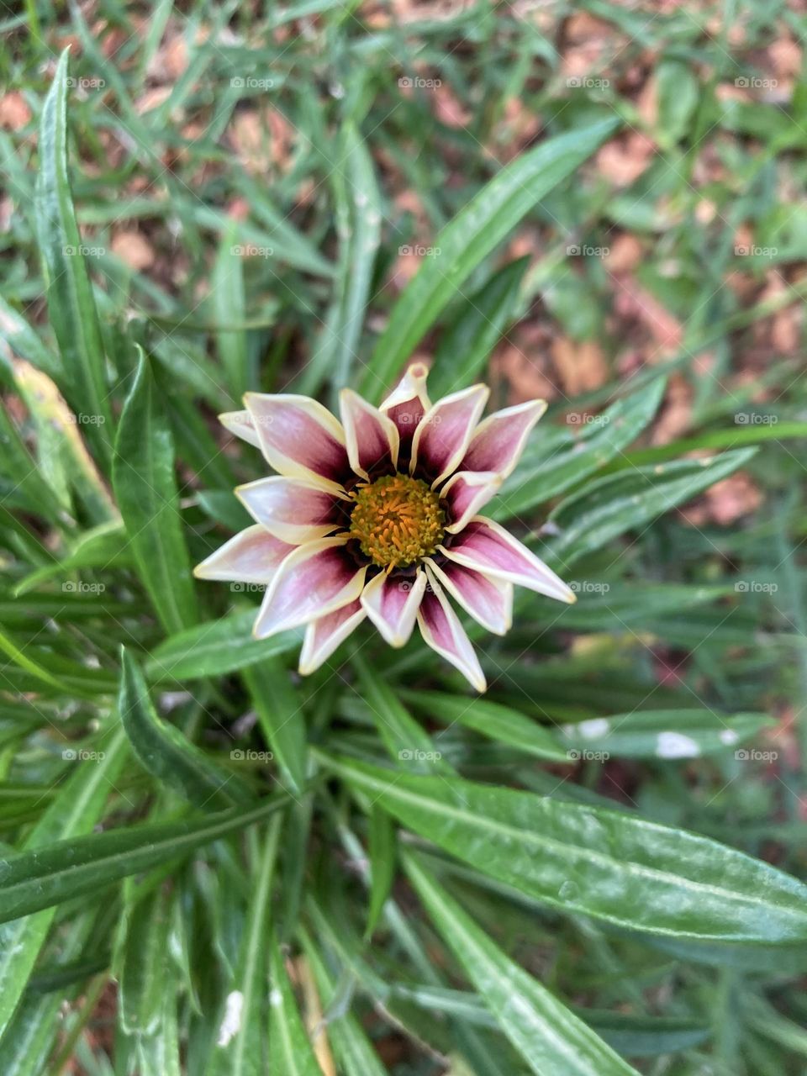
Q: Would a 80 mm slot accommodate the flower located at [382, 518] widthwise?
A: Yes.
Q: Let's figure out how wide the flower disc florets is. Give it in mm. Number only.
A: 17
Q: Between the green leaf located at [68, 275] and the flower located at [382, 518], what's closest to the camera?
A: flower
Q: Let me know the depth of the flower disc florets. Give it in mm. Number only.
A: 206
